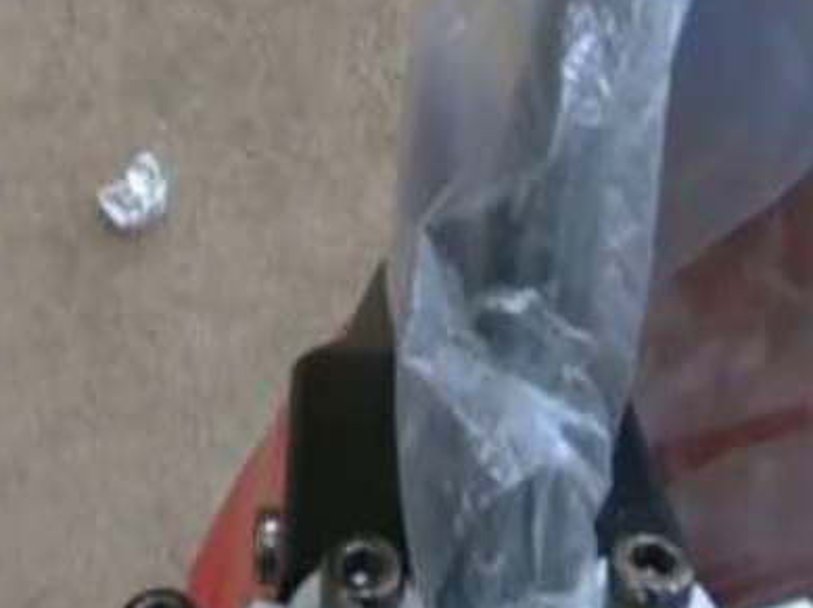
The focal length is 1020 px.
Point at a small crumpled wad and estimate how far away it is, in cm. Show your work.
Location: (134, 189)
Edges: (107, 224), (166, 171)
Apparent size = √((166 − 107)² + (224 − 171)²) = 79 px
True size ≈ 3.7 cm
Depth = focal length × true size / apparent size = 1020 × 3.7 / 79 = 47.8 cm
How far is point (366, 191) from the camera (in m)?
0.56
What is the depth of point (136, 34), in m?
0.54
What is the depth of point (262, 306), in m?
0.52
